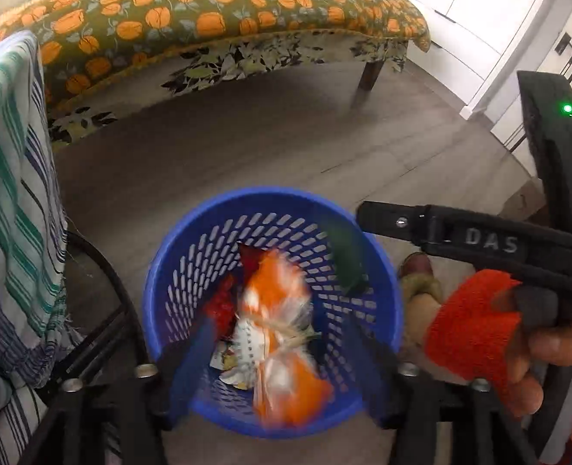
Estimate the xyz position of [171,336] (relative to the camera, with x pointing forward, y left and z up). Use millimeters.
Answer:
(233, 115, -103)

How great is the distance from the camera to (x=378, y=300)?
0.905 ft

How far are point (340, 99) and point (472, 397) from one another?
1.005 m

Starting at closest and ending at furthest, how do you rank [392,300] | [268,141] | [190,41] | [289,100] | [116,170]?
[392,300] → [190,41] → [116,170] → [268,141] → [289,100]

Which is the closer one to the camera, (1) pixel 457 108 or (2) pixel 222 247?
(2) pixel 222 247

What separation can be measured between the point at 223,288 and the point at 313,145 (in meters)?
0.490

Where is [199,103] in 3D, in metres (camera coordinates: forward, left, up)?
(0.719, 0.263, 0.405)

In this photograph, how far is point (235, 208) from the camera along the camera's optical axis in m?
0.287

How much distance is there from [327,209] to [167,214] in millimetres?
371

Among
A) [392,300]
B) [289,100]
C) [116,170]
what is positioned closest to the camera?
[392,300]

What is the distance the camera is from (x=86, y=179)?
515mm

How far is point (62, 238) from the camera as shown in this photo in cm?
18.4

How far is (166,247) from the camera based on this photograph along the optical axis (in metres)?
0.229

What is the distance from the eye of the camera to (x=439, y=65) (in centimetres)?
115.9

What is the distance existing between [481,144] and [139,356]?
164.7 cm

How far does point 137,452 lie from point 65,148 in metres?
0.853

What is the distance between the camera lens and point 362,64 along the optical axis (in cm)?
115.2

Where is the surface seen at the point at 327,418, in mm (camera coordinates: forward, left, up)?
(184, -37, -158)

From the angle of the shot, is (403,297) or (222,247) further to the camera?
(403,297)

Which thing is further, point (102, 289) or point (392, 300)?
point (102, 289)

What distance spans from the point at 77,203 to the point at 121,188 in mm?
125

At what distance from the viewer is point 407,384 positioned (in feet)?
0.219

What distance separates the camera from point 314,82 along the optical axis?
35.84 inches
